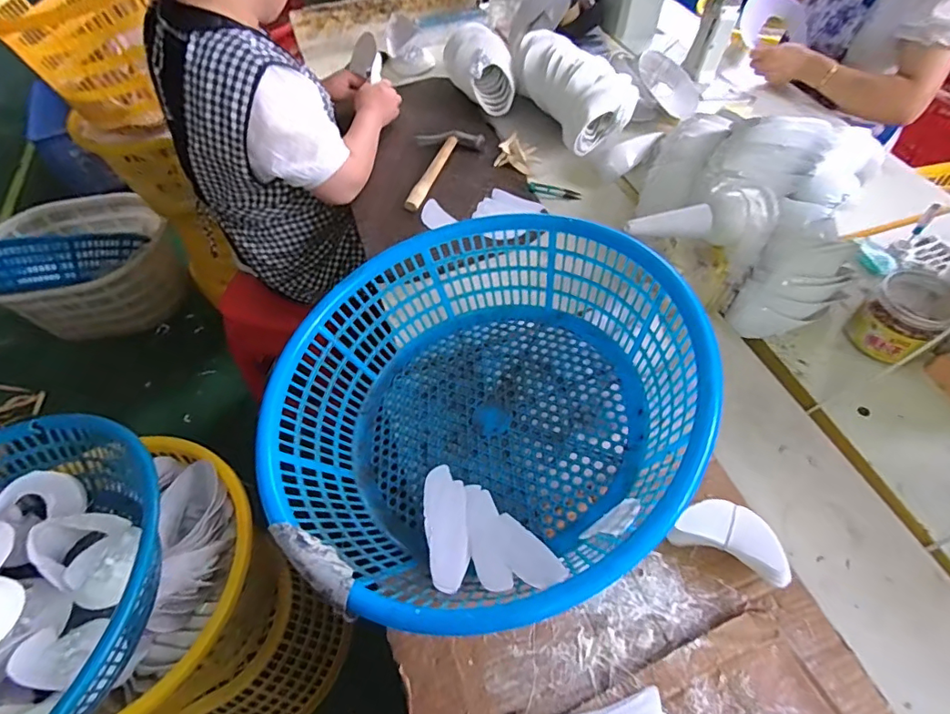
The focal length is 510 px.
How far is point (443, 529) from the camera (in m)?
0.584
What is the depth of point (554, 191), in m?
0.976
